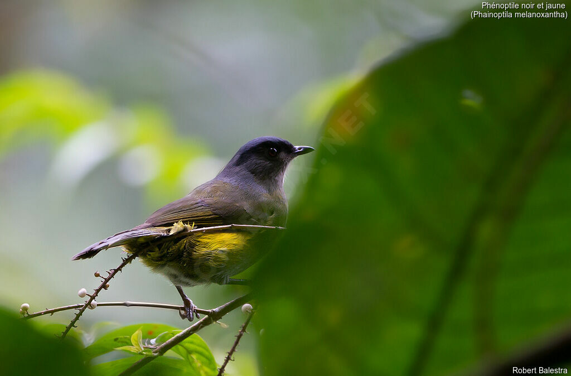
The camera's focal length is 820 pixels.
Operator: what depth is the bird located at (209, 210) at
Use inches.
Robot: Roughly 24.1 in
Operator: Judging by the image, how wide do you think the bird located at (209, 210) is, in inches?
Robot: Roughly 2.9 in
